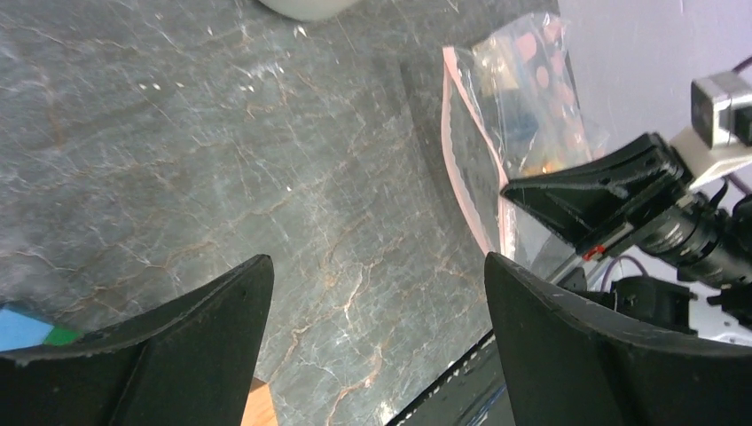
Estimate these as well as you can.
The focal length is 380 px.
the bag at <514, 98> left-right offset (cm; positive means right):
17.0
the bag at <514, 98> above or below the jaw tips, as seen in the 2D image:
above
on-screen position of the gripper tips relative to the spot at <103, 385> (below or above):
above
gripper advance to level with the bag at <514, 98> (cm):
33.4
